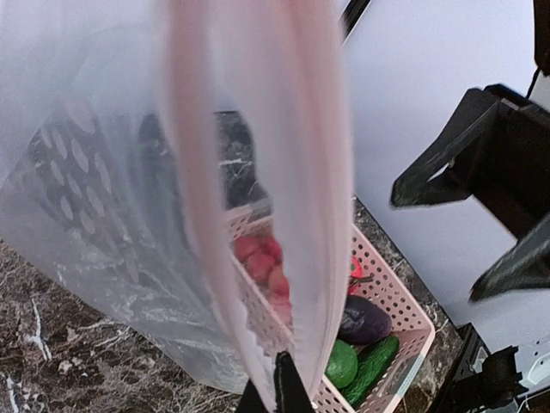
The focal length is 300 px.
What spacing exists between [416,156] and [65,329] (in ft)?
2.262

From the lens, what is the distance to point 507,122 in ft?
0.373

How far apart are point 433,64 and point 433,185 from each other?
0.551m

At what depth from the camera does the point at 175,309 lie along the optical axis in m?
0.170

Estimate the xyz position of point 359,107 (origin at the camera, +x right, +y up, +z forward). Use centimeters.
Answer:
(22.5, 24.3, 67.0)

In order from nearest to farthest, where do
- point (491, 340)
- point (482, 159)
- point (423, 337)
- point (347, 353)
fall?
point (482, 159), point (347, 353), point (423, 337), point (491, 340)

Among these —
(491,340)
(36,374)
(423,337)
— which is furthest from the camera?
(491,340)

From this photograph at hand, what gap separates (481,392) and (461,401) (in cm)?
5.0

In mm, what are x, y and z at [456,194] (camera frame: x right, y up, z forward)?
(108, 8, 145)

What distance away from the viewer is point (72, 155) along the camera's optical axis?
0.585 ft

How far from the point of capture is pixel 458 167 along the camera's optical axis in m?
0.144

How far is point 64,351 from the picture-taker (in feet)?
0.746

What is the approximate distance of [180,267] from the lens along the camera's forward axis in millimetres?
167

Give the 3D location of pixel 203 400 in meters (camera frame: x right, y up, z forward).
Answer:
(-0.068, -0.204, 0.262)

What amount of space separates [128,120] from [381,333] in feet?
1.257

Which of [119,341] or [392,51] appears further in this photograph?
[392,51]

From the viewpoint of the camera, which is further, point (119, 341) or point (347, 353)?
point (347, 353)

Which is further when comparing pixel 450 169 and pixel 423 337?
pixel 423 337

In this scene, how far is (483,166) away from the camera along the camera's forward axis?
0.138 metres

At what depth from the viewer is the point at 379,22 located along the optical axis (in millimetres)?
573

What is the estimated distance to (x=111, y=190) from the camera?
0.177m

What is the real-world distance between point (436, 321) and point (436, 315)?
0.014m

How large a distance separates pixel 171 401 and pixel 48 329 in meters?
0.150
